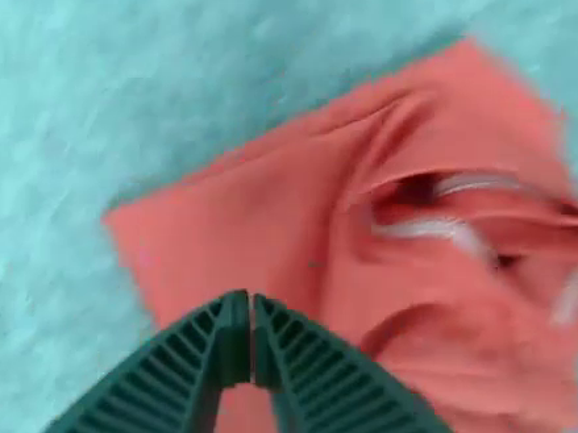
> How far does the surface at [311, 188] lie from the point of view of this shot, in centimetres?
19.8
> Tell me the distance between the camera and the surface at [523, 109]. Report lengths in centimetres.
20.2
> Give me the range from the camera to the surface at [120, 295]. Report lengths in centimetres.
20.1
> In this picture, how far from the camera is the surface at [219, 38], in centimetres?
20.0
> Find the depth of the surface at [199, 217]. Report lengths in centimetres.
19.7
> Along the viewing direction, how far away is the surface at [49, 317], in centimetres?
20.0
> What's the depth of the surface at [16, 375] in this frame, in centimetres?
20.1
